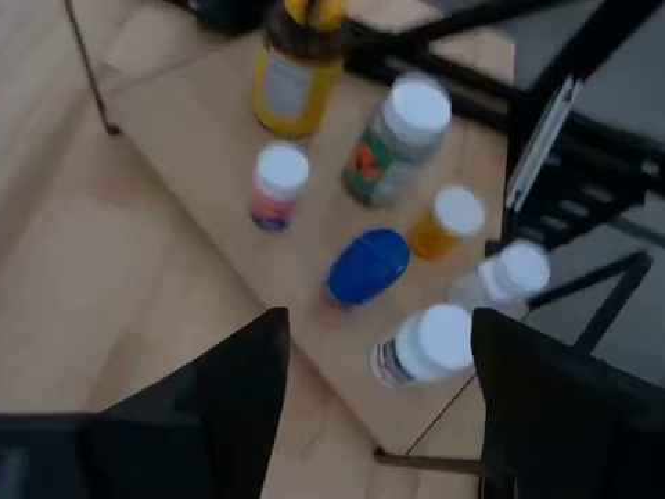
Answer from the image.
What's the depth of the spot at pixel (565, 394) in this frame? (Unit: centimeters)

Approximately 6.8 cm.

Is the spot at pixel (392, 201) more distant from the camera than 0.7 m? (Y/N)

N.

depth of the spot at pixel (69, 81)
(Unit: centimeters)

Approximately 45.8 cm.

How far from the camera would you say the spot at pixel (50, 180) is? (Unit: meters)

Approximately 0.412 m.

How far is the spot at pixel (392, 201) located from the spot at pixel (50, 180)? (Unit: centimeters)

Approximately 31.3 cm.

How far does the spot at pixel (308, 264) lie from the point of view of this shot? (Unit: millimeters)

Approximately 392 mm.

